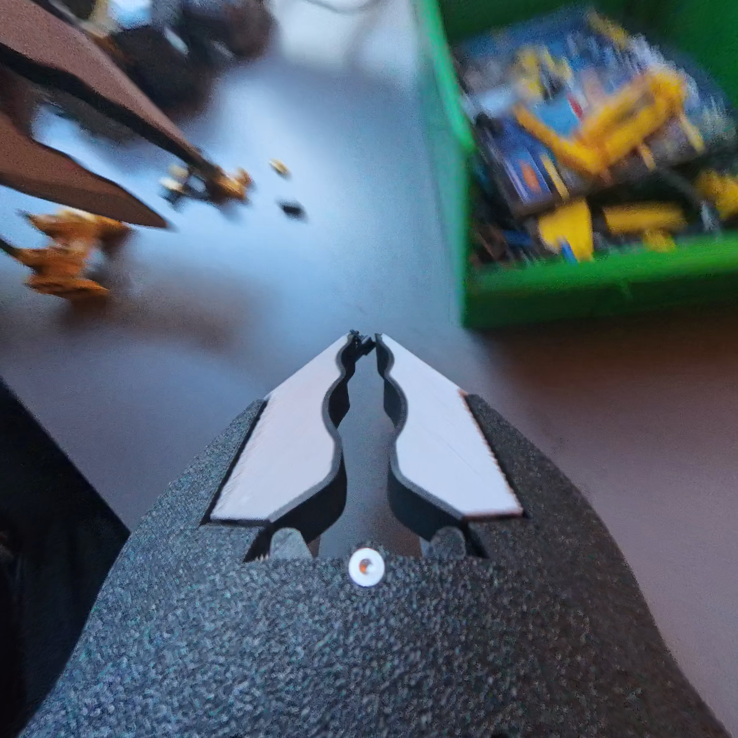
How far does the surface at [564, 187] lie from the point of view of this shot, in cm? Approximately 17.7 cm.
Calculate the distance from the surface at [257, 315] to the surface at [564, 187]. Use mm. Approximately 200 mm.
